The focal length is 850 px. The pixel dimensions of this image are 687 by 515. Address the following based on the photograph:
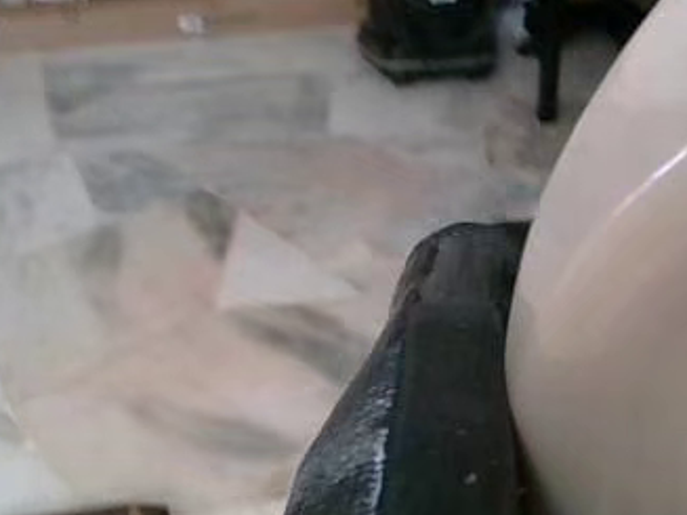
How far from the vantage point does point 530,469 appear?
0.204 ft

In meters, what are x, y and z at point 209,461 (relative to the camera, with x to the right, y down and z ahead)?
(-0.151, 0.236, 1.014)

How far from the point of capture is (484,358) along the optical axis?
0.067 m

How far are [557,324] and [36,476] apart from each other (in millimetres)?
1060

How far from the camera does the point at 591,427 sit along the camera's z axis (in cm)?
5.7

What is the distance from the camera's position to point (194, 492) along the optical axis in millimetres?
981

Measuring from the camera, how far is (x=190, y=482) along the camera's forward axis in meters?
0.994

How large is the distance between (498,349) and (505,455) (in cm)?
1.0

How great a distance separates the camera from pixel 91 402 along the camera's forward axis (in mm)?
1108

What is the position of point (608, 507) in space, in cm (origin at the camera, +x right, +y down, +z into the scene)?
(2.0, 1.9, 6.0)

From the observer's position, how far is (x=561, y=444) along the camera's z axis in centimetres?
5.9

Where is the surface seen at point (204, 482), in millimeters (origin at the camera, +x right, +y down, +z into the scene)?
(-152, 255, 993)

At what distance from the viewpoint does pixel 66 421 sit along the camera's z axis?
1086 millimetres

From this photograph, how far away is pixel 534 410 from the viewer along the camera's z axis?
0.060 metres
